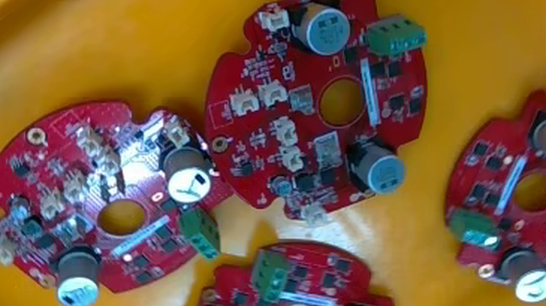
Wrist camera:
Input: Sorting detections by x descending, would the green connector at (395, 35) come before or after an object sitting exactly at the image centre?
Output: Before.
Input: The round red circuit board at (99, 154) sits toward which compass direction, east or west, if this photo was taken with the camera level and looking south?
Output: East.
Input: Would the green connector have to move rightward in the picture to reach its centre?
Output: No.
